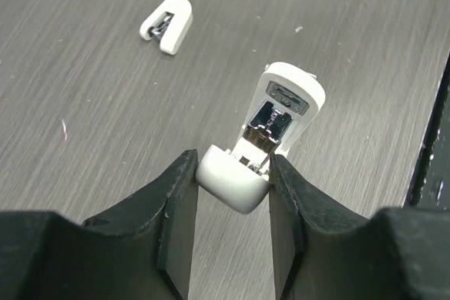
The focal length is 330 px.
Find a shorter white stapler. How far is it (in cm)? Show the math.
Location: (288, 100)
Opposite edges: (219, 199), (304, 71)
Size in the image = sqrt((304 - 219)^2 + (199 - 71)^2) = 154 px
Real size ≈ 6.1 cm
Depth = focal length * real size / size in the image = 330 * 6.1 / 154 = 13.1 cm
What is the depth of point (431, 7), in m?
0.409
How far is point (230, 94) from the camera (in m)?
0.382
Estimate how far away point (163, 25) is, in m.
0.383
